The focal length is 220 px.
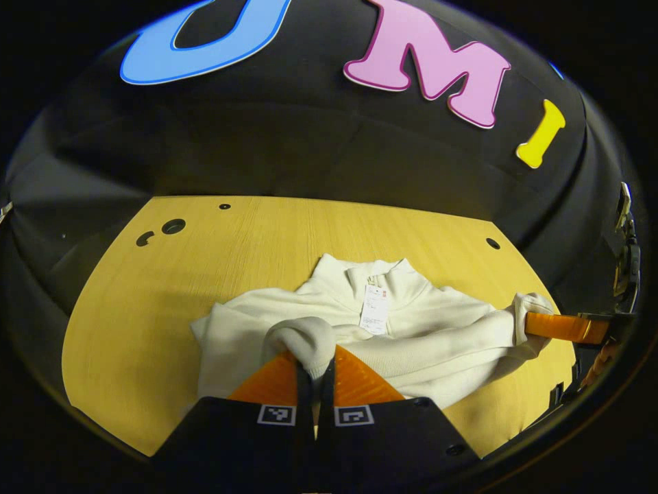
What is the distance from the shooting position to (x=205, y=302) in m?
0.268

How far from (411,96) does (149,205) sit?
65.6 centimetres

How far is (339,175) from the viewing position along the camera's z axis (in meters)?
0.459

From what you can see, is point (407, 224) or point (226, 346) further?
point (407, 224)

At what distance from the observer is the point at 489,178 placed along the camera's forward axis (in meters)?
0.450

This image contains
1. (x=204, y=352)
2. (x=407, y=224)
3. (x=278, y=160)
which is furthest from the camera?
(x=407, y=224)

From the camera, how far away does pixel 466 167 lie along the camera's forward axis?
42.6 centimetres

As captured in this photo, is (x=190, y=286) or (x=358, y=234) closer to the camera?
(x=190, y=286)

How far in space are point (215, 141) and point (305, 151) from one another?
183 mm

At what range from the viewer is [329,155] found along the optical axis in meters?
0.408

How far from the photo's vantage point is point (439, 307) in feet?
1.031

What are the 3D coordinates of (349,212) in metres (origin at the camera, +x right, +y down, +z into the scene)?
(0.048, -0.092, 0.509)

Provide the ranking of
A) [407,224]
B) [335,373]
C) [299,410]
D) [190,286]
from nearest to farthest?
[299,410], [335,373], [190,286], [407,224]

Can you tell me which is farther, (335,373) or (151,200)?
(151,200)

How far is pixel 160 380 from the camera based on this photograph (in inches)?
6.17

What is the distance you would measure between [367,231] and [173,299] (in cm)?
39.3

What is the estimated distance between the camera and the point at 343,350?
0.413ft

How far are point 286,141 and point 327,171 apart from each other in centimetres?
11.8

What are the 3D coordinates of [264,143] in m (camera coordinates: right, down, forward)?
(-0.121, -0.227, 0.368)

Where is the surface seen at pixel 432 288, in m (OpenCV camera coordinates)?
(0.178, 0.080, 0.342)

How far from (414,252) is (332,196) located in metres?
0.238

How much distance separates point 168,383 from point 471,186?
0.761m

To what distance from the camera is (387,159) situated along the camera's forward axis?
417 mm
